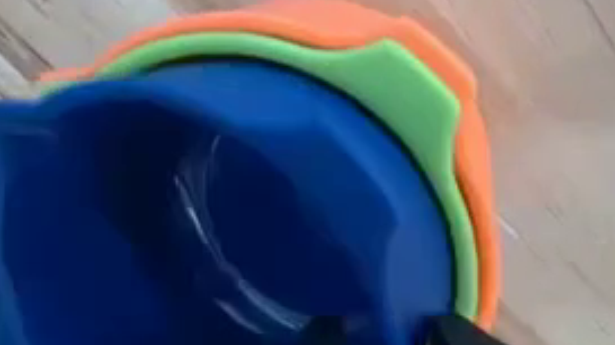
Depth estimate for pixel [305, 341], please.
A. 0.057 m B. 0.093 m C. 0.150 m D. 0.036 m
B
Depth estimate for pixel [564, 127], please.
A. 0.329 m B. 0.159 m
B
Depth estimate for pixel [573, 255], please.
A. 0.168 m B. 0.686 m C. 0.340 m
A
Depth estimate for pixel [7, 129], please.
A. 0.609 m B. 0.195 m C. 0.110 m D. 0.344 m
C
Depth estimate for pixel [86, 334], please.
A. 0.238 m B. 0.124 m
B
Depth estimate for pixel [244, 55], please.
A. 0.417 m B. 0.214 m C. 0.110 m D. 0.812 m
C
